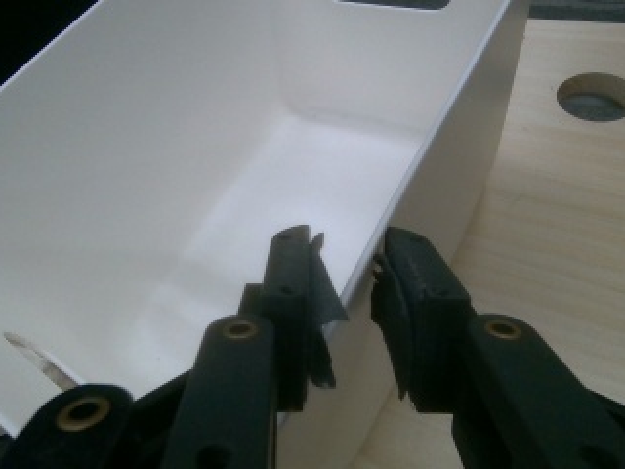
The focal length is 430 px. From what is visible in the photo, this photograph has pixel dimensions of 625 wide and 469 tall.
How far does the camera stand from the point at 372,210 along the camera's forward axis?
0.275 m

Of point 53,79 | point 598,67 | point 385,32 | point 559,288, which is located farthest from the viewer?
point 598,67

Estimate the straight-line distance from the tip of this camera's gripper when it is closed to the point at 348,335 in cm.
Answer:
2.3

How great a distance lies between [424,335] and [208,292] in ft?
0.678

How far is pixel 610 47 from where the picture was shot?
30.8 cm

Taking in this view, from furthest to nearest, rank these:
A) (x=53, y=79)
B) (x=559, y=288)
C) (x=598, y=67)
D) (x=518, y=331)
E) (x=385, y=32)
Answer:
(x=598, y=67) > (x=385, y=32) > (x=559, y=288) > (x=53, y=79) > (x=518, y=331)

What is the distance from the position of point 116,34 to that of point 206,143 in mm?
84

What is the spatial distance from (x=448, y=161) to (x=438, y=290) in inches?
3.66

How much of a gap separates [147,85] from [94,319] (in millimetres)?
137

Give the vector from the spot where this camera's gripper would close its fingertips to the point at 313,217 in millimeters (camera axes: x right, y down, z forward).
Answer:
(-7, -17, 166)

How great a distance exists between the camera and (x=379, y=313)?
0.309ft

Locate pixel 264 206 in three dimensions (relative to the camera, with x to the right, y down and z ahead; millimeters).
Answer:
(-32, -19, 288)

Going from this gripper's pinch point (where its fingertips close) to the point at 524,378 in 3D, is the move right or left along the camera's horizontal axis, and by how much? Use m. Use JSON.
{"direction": "right", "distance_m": 0.021}

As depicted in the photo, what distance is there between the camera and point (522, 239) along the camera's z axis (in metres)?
0.247

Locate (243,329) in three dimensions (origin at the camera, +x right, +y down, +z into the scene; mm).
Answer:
(-11, 16, 70)

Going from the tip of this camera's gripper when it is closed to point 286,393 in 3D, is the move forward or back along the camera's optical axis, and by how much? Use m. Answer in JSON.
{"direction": "back", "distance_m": 0.038}

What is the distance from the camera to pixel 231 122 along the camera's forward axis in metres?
0.296

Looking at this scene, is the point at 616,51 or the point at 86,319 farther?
the point at 616,51

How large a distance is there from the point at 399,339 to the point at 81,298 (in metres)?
0.211

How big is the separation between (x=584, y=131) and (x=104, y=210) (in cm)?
30.2

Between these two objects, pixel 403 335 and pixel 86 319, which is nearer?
pixel 403 335

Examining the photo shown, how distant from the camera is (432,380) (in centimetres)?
7.4

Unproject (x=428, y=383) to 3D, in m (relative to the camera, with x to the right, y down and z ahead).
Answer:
(0.020, 0.026, 0.074)

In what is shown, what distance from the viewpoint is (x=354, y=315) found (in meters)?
0.096

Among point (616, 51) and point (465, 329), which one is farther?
point (616, 51)

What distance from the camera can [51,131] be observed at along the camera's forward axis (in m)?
0.206

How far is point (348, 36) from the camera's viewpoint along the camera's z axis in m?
0.275
